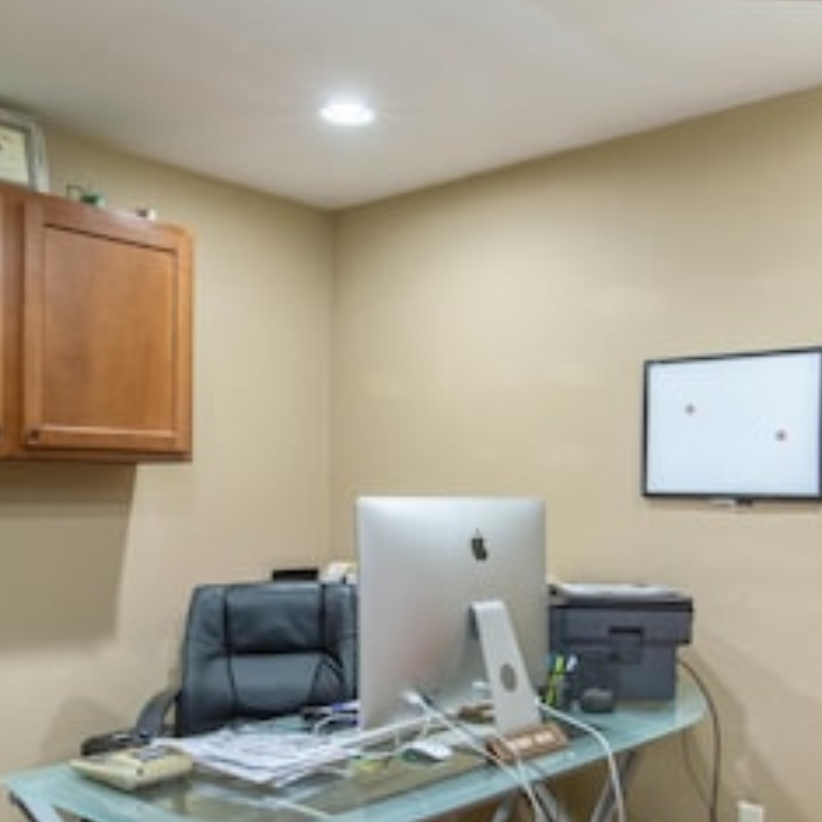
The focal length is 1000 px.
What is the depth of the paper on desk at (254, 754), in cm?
194.6
